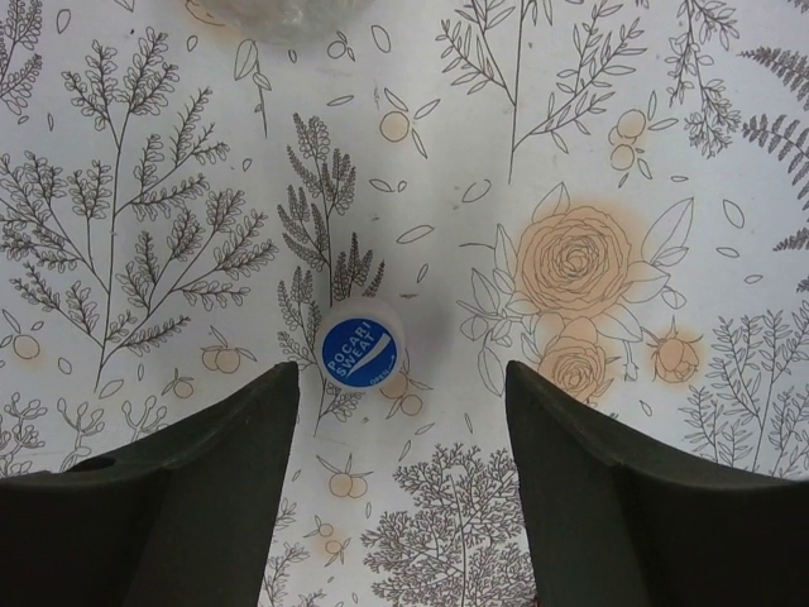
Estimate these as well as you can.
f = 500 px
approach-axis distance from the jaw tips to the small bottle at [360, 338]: 0.015 m
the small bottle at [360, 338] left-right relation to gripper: left
